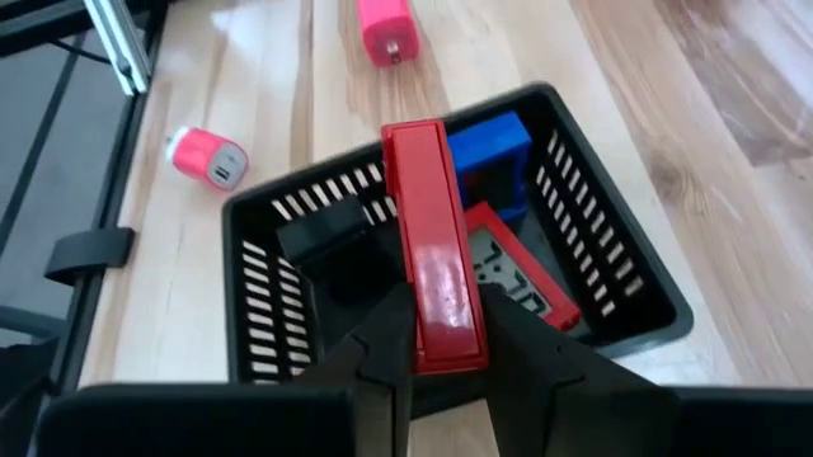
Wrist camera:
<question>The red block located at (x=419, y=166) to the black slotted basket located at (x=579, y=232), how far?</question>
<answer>95 millimetres</answer>
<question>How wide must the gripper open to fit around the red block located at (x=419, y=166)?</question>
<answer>15 millimetres</answer>
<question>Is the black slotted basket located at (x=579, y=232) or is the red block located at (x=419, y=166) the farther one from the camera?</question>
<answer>the black slotted basket</answer>
